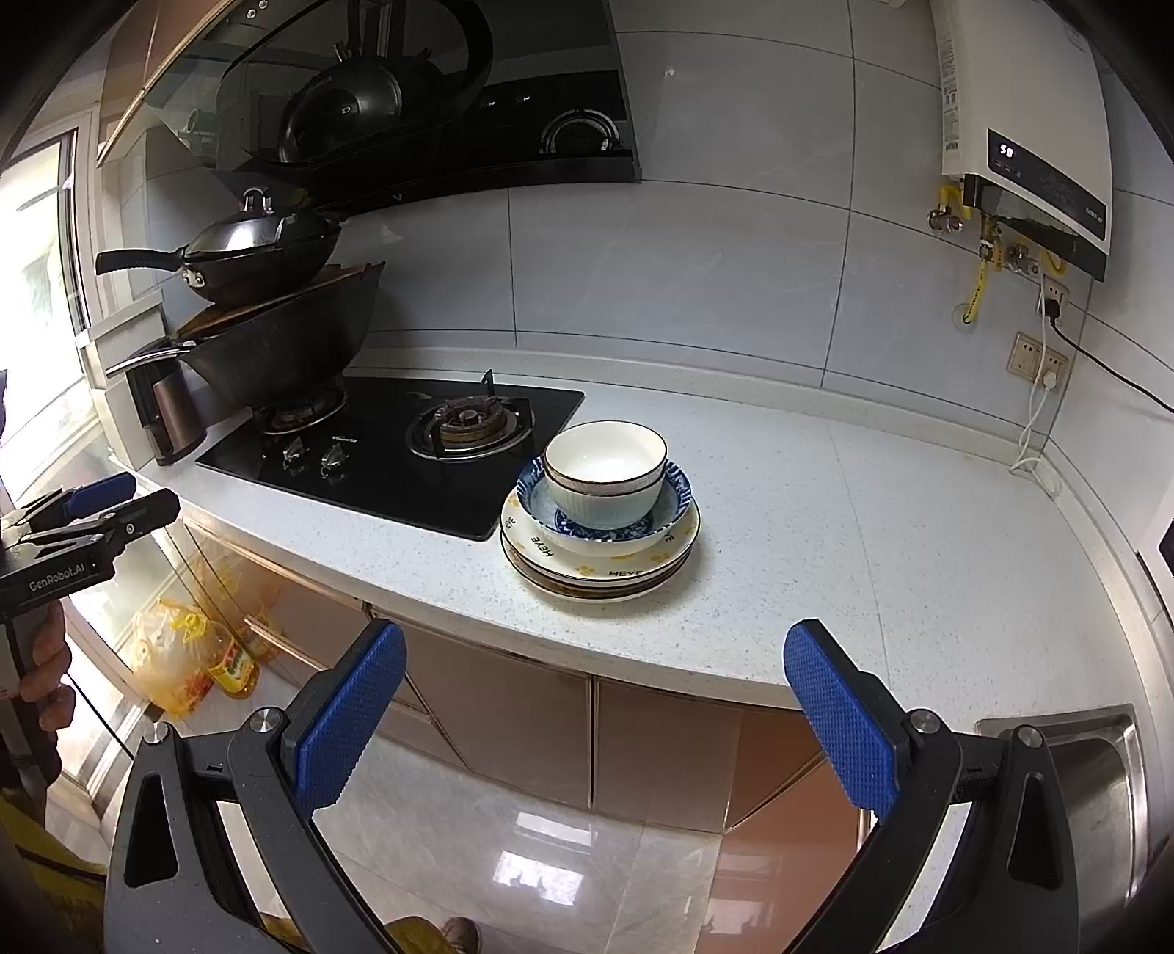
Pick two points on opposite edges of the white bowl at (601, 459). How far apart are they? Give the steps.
Actual size ≈ 11.3 cm
Edges: (542, 458), (666, 458)
Size in pixels = 666 - 542 = 124 px
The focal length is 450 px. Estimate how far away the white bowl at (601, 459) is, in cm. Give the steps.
Distance = focal length × actual size / size in pixels = 450 × 11.3 / 124 = 41.0 cm
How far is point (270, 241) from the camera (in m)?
0.483
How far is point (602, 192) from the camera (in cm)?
62.9
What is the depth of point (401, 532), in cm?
50.0
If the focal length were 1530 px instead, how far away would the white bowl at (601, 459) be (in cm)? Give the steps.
Distance = focal length × actual size / size in pixels = 1530 × 11.3 / 124 = 139.4 cm
